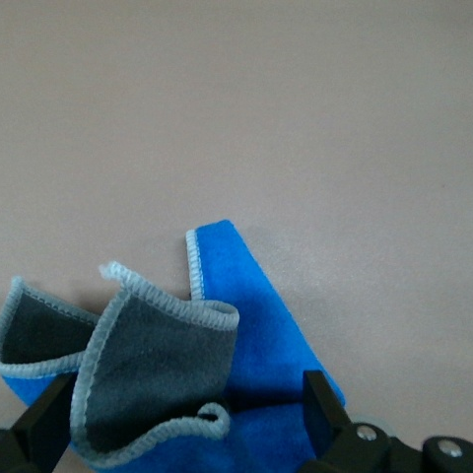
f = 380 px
In the wrist camera view, aligning the jaws with the blue cloth at column 266, row 439 takes a move of 3.1 centimeters to the right and 2.3 centimeters down.
Seen from the camera, the blue cloth at column 266, row 439 lies at a depth of 15.8 centimeters.
